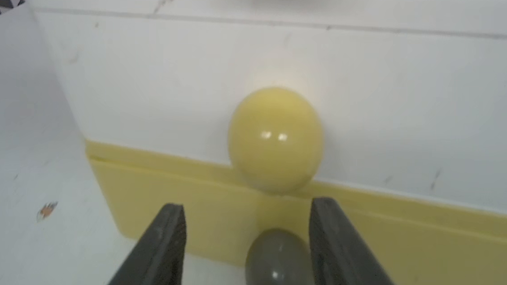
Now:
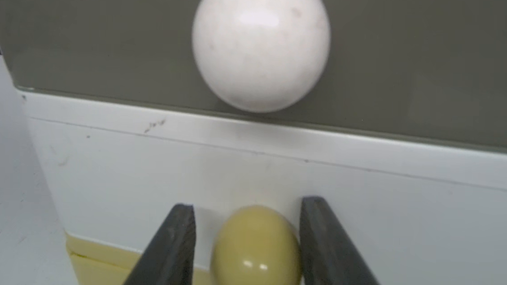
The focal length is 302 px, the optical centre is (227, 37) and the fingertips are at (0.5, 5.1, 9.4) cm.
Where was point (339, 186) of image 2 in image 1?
[364, 54]
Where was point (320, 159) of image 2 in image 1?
[343, 23]
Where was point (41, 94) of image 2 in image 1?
out of view
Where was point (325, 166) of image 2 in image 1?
[350, 31]
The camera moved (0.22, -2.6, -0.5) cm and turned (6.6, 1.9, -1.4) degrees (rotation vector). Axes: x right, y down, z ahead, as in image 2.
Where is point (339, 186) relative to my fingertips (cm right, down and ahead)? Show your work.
In image 1: (364, 54)
Lens distortion: small, but non-square pixels can throw off triangulation
Depth ≈ 8.6 cm
Right of the camera ≈ 3.2 cm
Down from the camera ≈ 4.0 cm
From the fingertips = (right, down, depth) - fingertips = (3.2, 4.0, 8.6) - (0.5, 5.1, 9.4) = (2.7, -1.1, -0.8) cm
Between the fingers? maybe
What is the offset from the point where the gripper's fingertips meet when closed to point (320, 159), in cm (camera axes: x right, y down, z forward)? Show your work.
In image 1: (343, 23)
Lens distortion: small, but non-square pixels can throw off triangulation
Depth ≈ 8.4 cm
Right of the camera ≈ 2.6 cm
Down from the camera ≈ 3.2 cm
From the fingertips = (right, down, depth) - fingertips = (2.6, 3.2, 8.4) - (0.5, 5.1, 9.4) = (2.1, -1.9, -1.0) cm
Between the fingers? no
